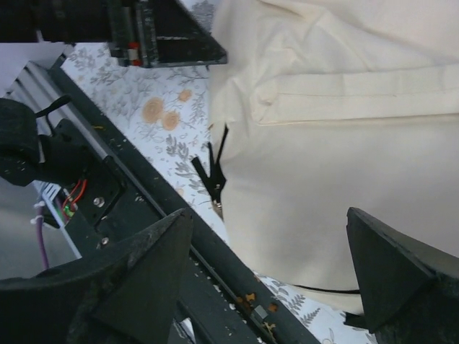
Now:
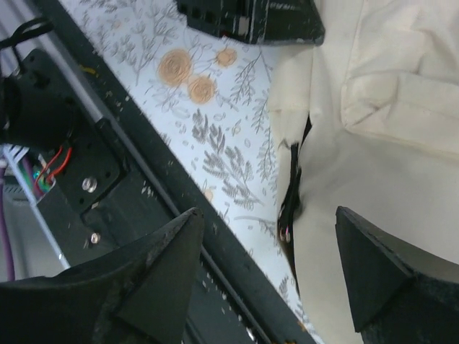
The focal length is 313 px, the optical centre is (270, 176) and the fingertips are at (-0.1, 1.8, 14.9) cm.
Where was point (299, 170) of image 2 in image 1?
[217, 160]
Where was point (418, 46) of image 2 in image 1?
[288, 57]
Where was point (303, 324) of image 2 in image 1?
[257, 276]
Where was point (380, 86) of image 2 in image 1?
[269, 89]
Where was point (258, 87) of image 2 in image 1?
[206, 110]
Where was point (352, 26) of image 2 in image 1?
[251, 56]
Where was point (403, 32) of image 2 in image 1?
[277, 51]
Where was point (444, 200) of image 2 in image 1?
[324, 152]
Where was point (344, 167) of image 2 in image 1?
[258, 152]
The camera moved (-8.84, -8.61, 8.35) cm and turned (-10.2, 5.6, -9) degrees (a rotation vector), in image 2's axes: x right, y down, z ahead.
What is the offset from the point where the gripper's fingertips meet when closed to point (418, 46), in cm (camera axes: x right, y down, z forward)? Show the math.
In image 1: (288, 57)
Lens distortion: small
With the camera's turn undone = (288, 57) rotated by (10.2, -5.6, 9) degrees = (282, -9)
Shift in x = 282 − 418 = -136 px
Pixels from centre = 282 − 270 = 12 px
Depth = (focal length × move right − pixels from centre × move ahead) / shift = (313 × (-8.84) − 12 × 8.35) / (-136) = (-2766.92 − 100.2) / (-136) = -2867.12 / (-136) = 21.1 cm
Right of the camera ≈ 10.2 cm
Down from the camera ≈ -8.9 cm
Offset = (right, down, depth) − fingertips = (10.2, -8.9, 21.1) − (-0.1, 1.8, 14.9) = (10.3, -10.7, 6.2) cm
Between the fingers? no
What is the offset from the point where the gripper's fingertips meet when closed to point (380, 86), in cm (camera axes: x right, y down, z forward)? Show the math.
In image 1: (269, 89)
Lens distortion: small
With the camera's turn undone = (269, 89) rotated by (10.2, -5.6, 9) degrees = (256, 23)
Shift in x = 256 − 380 = -124 px
Pixels from centre = 256 − 270 = -14 px
Depth = (focal length × move right − pixels from centre × move ahead) / shift = (313 × (-8.84) − (-14) × 8.35) / (-124) = (-2766.92 − (-116.9)) / (-124) = -2650.02 / (-124) = 21.4 cm
Right of the camera = (x − centre x) × depth / focal length = (380 − 270) × 21.4 / 313 = 7.5 cm
Down from the camera = (y − centre y) × depth / focal length = (86 − 176) × 21.4 / 313 = -6.2 cm
Offset = (right, down, depth) − fingertips = (7.5, -6.2, 21.4) − (-0.1, 1.8, 14.9) = (7.6, -8.0, 6.5) cm
Between the fingers? no
